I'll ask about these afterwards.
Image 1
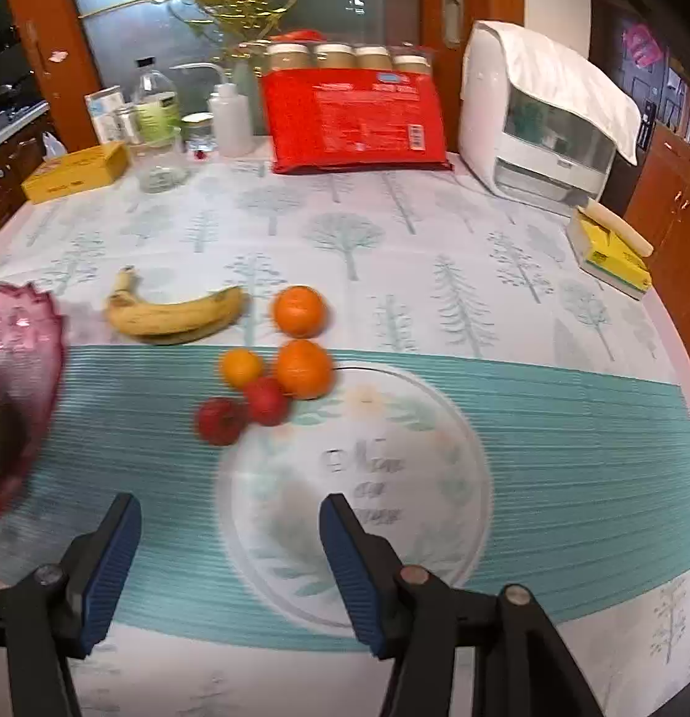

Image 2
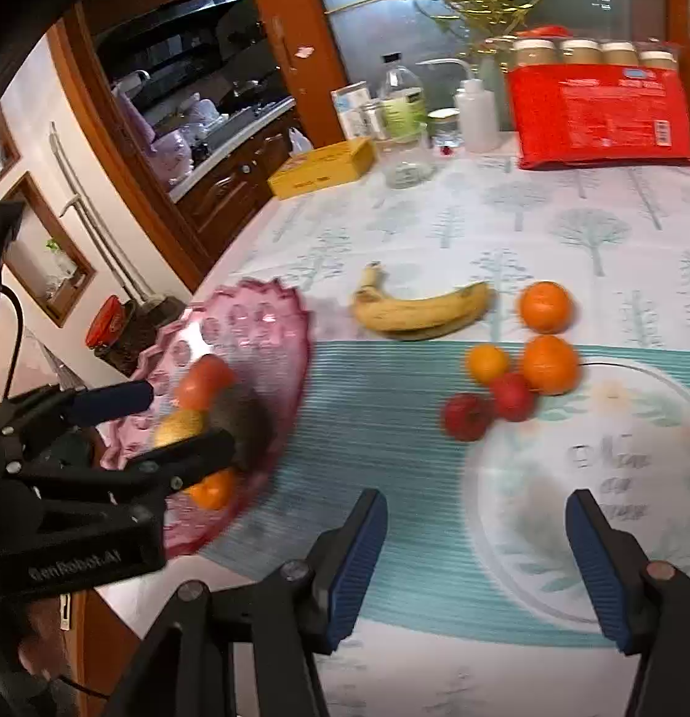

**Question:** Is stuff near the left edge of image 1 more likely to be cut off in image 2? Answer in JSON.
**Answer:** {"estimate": "no"}

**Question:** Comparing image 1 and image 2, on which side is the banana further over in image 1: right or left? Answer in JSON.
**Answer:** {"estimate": "left"}

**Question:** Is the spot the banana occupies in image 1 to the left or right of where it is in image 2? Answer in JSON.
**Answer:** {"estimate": "left"}

